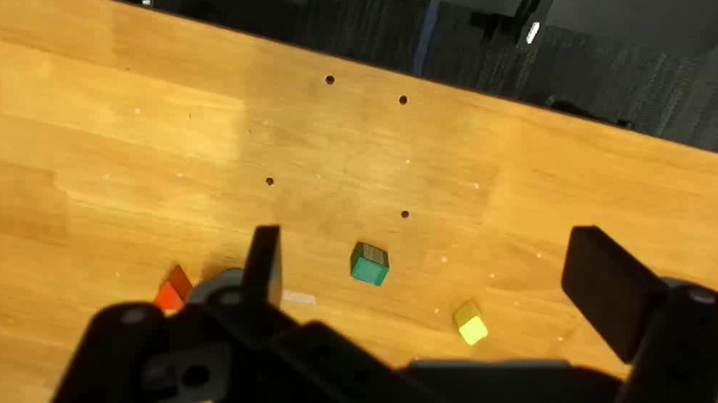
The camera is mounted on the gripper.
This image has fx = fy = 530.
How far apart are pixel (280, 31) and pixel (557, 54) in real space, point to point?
72.6 cm
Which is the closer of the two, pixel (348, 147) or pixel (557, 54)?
pixel (348, 147)
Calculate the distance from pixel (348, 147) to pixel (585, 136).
25.4 cm
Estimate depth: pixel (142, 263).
64.0 cm
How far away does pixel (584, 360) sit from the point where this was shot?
68.2 cm
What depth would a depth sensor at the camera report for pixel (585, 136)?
58.0 cm
